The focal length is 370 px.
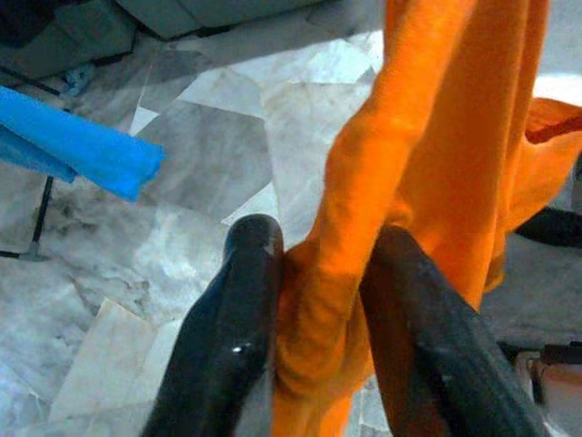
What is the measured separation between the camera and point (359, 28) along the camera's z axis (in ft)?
3.23

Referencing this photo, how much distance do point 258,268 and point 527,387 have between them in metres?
0.44

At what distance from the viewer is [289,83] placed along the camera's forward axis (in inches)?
39.40

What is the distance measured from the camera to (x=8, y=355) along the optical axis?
1.04 m

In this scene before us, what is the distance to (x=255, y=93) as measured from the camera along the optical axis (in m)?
1.02

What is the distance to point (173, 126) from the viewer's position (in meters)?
1.09

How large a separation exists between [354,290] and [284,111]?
37.51 inches

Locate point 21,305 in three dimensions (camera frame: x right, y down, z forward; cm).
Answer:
(-80.1, 26.6, 107.9)

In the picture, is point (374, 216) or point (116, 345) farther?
point (116, 345)

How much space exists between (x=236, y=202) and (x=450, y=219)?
85.9 cm

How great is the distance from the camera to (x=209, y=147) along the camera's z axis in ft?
3.35

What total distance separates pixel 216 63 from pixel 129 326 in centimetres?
78.4

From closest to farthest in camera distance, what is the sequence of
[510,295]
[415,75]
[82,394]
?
[415,75] → [510,295] → [82,394]

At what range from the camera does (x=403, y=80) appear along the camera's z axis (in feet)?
0.20

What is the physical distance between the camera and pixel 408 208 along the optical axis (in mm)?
94

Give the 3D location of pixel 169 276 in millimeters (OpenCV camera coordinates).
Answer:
(-316, 155, 940)

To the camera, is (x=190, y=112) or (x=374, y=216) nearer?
(x=374, y=216)
